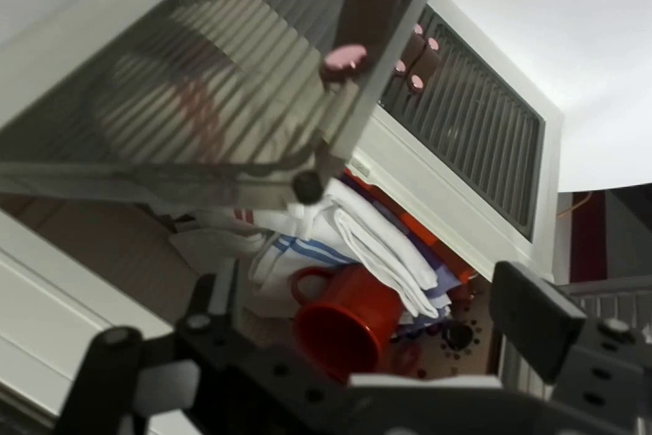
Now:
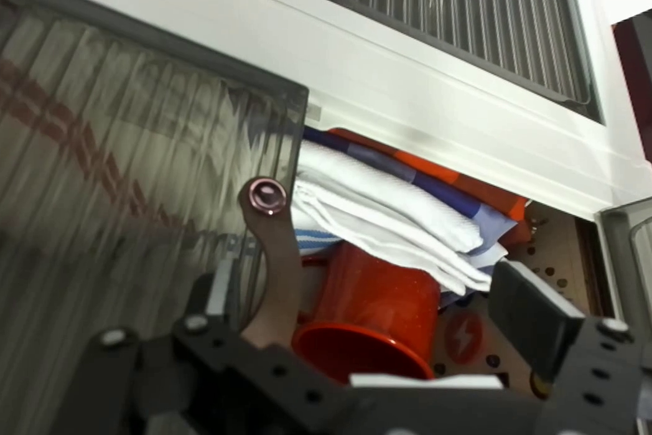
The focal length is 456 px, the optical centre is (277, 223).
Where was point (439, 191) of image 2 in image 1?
[420, 246]
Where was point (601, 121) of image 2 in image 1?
[530, 240]
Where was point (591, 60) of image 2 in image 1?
[537, 204]
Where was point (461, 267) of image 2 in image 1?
[421, 298]
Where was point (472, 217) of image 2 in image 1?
[435, 269]
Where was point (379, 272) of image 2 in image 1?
[368, 285]
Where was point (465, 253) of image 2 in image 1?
[424, 291]
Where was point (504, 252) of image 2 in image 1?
[449, 302]
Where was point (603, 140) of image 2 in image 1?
[527, 251]
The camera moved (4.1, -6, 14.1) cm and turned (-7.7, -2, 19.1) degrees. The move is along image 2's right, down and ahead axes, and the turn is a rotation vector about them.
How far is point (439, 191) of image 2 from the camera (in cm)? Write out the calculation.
In image 1: (420, 246)
Lens distortion: small
With the camera's turn undone = (420, 246) rotated by (7.7, 2, -19.1) degrees = (428, 134)
Shift in y = 134 - 191 = -57 px
Pixels from centre = 134 - 223 = -89 px
Depth = (focal length × move down - pixels from centre × move ahead) / shift = (456 × (-6) - (-89) × 14.1) / (-57) = (-2736 - (-1254.9)) / (-57) = -1481.1 / (-57) = 26.0 cm
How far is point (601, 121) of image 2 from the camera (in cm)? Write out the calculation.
In image 1: (530, 240)
Lens distortion: small
With the camera's turn undone = (530, 240) rotated by (7.7, 2, -19.1) degrees = (536, 90)
Shift in x = 536 - 601 = -65 px
Pixels from centre = 536 - 277 = 259 px
Depth = (focal length × move right - pixels from centre × move ahead) / shift = (456 × 4.1 - 259 × 14.1) / (-65) = (1869.6 - 3651.9) / (-65) = -1782.3 / (-65) = 27.4 cm
